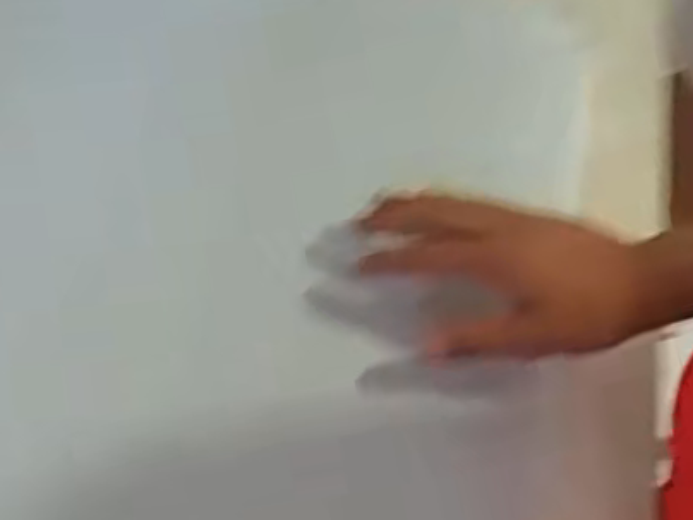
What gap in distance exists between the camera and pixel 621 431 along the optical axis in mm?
552

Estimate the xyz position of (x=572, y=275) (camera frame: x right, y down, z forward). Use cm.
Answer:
(11.8, 0.8, 53.1)

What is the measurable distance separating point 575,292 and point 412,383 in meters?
0.105

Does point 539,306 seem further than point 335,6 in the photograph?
No

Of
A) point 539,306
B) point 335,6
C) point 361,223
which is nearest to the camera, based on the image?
point 539,306

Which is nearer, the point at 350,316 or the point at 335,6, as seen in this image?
the point at 350,316

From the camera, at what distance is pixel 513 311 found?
1.745 ft

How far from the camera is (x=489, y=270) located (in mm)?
542

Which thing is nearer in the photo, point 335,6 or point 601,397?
point 601,397

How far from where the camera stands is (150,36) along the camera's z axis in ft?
2.559

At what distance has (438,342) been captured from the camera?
0.539 meters

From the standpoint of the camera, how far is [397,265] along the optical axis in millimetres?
558

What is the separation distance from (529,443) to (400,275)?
0.373ft

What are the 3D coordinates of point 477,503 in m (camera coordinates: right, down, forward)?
(0.069, 0.129, 0.543)

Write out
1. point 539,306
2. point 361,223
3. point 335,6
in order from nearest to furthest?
1. point 539,306
2. point 361,223
3. point 335,6

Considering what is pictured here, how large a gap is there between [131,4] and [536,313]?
43.3 centimetres

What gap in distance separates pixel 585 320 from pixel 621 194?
7.31 inches

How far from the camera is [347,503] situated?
54.0 cm

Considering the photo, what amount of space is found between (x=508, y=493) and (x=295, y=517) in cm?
11.4

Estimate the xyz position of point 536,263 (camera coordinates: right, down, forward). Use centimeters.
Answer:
(10.0, 0.1, 53.6)

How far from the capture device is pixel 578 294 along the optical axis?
1.730 ft

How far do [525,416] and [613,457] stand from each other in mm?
49

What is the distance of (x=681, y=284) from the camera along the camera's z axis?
0.518 m
